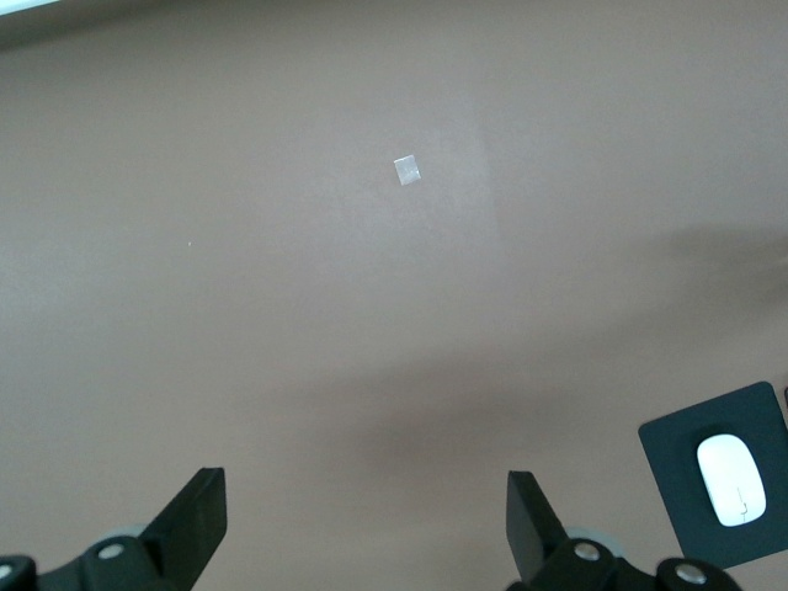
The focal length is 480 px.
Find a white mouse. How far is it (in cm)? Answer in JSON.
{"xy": [727, 462], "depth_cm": 54.8}
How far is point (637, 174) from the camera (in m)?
0.542
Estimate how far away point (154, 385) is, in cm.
60.0
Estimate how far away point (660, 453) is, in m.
0.569
